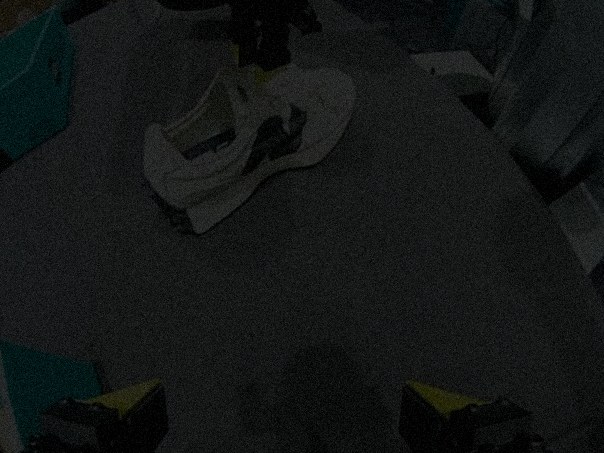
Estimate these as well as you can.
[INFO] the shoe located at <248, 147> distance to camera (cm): 30.4
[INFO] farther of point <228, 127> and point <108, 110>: point <108, 110>
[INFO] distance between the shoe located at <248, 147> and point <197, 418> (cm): 26.0
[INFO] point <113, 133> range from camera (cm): 41.8
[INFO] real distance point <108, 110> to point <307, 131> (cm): 34.5
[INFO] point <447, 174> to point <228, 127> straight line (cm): 27.8
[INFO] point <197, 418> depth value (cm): 25.1
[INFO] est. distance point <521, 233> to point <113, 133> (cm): 59.0
